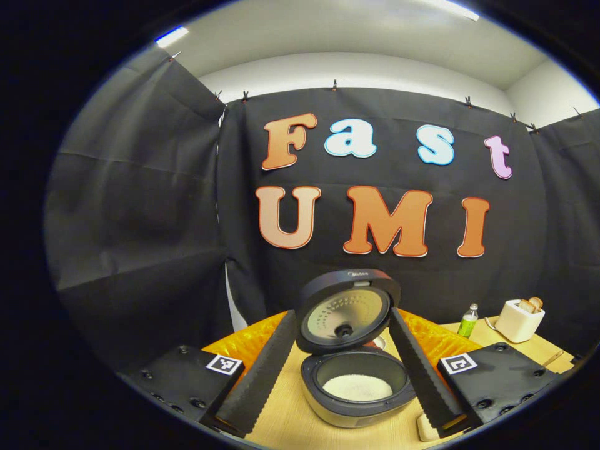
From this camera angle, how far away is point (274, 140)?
3.110 feet

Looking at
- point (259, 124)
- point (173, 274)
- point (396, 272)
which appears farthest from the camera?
point (259, 124)

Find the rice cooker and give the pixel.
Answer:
(357, 400)

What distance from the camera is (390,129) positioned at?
0.785 metres

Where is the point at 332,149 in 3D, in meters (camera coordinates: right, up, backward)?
(0.139, 0.403, -0.863)

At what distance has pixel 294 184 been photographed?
91.6 cm

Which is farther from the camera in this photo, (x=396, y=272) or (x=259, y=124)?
(x=259, y=124)

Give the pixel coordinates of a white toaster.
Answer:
(519, 319)

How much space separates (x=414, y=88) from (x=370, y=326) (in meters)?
1.333

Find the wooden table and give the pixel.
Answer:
[282,425]

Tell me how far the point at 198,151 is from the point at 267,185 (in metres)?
0.435

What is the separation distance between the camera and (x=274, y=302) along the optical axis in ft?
3.525

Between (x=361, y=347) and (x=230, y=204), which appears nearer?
(x=361, y=347)

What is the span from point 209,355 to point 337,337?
405 millimetres

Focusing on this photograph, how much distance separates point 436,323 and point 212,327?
1169 millimetres

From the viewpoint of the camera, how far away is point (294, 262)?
3.120 ft

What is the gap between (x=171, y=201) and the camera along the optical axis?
0.719m

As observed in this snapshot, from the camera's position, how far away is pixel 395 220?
0.776m

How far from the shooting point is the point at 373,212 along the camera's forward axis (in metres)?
0.803

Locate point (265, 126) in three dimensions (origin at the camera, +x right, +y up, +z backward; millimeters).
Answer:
(-210, 599, -959)
